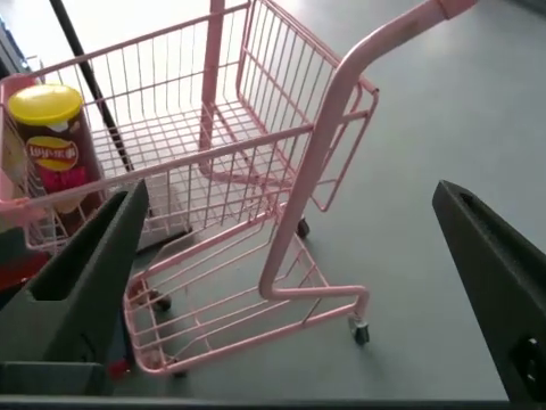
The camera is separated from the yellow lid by 369 millimeters.
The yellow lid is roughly 71 millimeters across.
